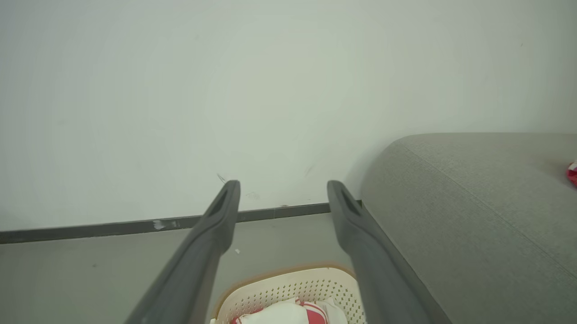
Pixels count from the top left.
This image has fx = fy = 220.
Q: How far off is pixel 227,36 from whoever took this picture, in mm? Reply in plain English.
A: In this image, the depth of pixel 227,36 is roughly 417 millimetres.
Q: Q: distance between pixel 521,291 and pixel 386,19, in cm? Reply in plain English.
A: The real-world distance between pixel 521,291 and pixel 386,19 is approximately 52.6 centimetres.
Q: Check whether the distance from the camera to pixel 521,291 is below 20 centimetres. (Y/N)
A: N
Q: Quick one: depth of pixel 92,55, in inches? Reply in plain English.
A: Along the camera's viewing axis, pixel 92,55 is 15.1 inches out.
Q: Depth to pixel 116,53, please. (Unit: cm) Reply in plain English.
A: The camera is separated from pixel 116,53 by 39.0 centimetres.
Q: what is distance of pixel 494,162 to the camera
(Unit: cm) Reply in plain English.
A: The camera is separated from pixel 494,162 by 43.1 centimetres.
